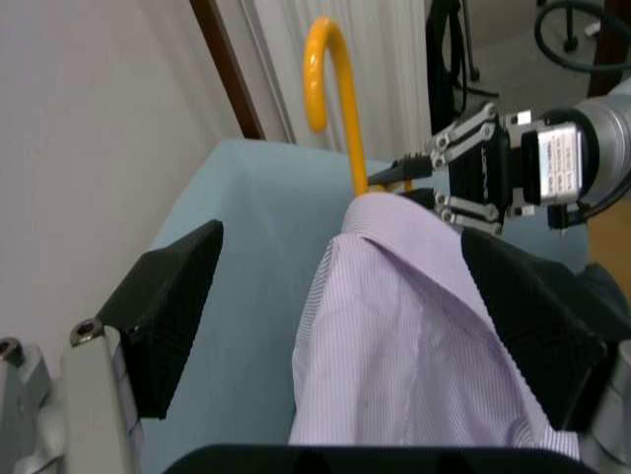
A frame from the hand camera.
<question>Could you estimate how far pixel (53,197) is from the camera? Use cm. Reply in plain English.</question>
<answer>Relative to the camera, pixel (53,197) sits at a depth of 44.8cm.</answer>
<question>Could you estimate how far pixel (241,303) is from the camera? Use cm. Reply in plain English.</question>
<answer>Relative to the camera, pixel (241,303) sits at a depth of 61.2cm.</answer>
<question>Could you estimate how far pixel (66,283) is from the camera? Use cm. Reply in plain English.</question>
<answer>Relative to the camera, pixel (66,283) sits at a depth of 45.4cm.</answer>
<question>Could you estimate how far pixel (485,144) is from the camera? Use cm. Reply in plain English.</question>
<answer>Relative to the camera, pixel (485,144) sits at a depth of 26.5cm.</answer>
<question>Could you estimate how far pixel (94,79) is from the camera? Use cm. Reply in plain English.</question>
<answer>Relative to the camera, pixel (94,79) sits at a depth of 51.5cm.</answer>
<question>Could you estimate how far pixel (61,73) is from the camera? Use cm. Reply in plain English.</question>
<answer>Relative to the camera, pixel (61,73) sits at a depth of 46.9cm.</answer>
